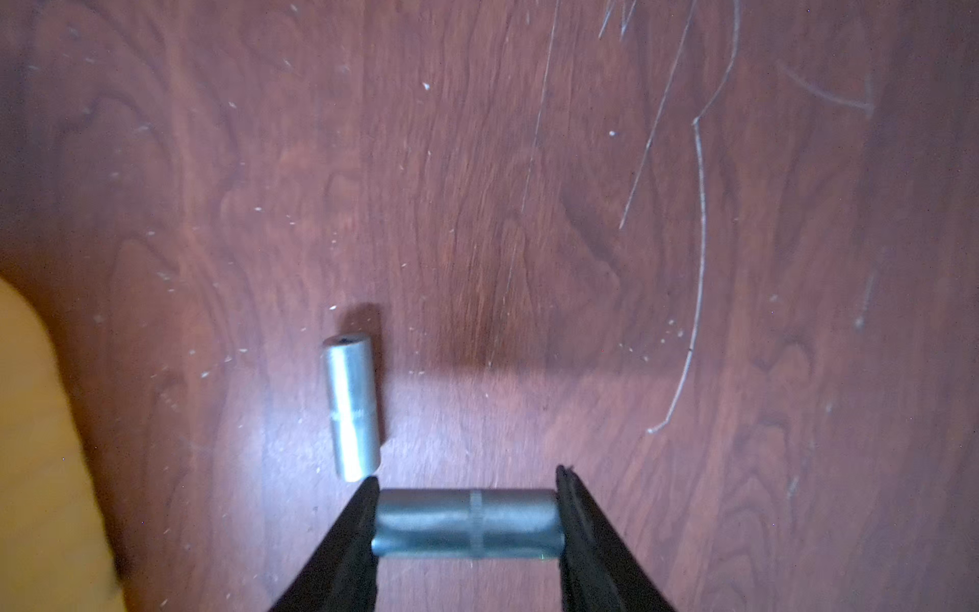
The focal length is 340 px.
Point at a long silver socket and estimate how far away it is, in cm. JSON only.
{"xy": [348, 358], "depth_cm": 11.7}
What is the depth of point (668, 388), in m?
0.140
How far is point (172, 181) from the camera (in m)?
0.120
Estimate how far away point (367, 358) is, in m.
0.122
